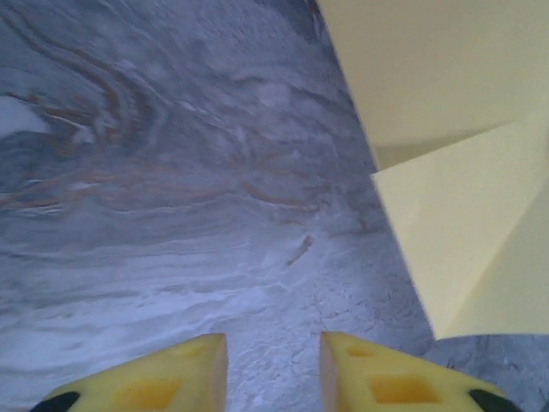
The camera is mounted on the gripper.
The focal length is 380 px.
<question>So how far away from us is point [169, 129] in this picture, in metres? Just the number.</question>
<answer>0.19</answer>
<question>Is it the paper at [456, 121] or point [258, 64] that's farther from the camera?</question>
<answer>point [258, 64]</answer>
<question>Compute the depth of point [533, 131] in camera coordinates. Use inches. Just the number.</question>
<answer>6</answer>
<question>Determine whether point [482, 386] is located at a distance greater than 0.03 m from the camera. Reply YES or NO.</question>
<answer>YES.</answer>
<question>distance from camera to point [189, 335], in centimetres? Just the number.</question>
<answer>17</answer>
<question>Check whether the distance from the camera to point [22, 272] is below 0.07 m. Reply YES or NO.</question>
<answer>NO.</answer>
